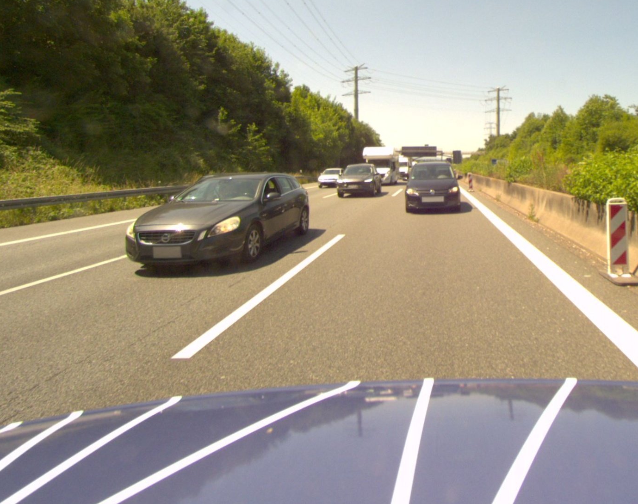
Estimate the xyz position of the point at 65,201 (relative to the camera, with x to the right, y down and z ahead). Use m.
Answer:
(-8.42, -1.99, 17.42)

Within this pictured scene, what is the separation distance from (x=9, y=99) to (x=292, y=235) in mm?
21470

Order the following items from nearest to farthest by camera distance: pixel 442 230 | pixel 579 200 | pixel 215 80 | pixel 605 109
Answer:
1. pixel 579 200
2. pixel 442 230
3. pixel 215 80
4. pixel 605 109

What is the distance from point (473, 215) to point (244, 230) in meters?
8.10

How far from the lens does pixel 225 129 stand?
39272 mm

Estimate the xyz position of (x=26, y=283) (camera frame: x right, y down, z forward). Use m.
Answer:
(-4.21, 0.34, 7.99)

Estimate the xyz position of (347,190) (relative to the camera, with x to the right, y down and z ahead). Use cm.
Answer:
(148, -290, 2044)

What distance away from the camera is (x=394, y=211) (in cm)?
1482

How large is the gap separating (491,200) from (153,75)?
28647 mm

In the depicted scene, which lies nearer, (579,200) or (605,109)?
(579,200)

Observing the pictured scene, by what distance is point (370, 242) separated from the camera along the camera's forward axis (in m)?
9.26

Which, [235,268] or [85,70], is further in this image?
[85,70]

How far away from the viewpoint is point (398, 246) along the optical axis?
8595 mm

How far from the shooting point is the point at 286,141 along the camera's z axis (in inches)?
1957

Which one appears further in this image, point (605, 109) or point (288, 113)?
point (605, 109)

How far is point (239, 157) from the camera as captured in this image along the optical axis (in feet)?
132

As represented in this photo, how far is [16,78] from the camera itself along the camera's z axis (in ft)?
88.2

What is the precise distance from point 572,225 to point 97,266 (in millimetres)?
8674

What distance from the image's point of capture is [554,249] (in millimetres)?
7199

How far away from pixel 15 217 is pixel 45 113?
12.2m

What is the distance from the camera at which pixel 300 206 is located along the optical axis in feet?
31.7

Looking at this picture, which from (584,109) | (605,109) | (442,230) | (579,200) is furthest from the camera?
(584,109)

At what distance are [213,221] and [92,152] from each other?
2236 cm
